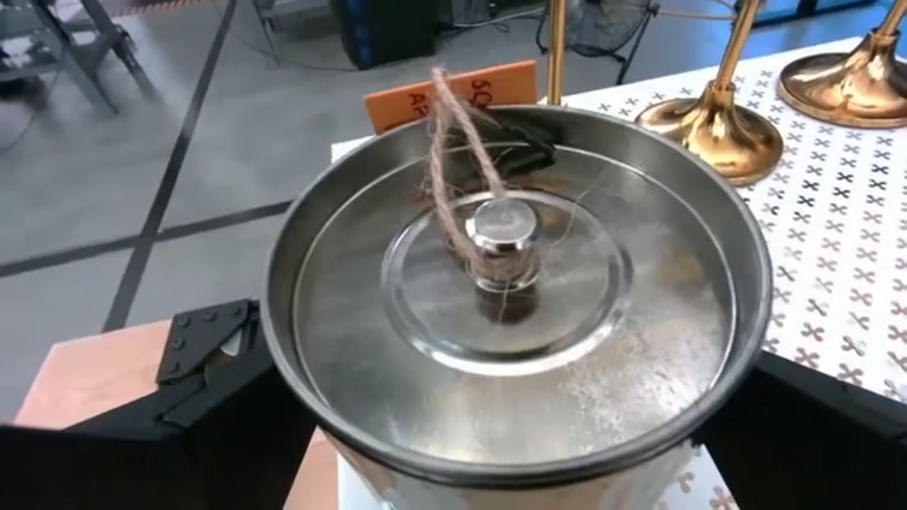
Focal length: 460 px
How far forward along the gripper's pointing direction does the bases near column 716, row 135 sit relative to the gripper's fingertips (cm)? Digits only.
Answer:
11.5
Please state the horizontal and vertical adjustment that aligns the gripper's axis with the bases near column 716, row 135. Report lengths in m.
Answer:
right 0.105, up 0.038
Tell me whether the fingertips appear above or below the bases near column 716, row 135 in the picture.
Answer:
Below
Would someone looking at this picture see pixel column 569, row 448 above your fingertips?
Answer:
No
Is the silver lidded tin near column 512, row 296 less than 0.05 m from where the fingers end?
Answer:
Yes
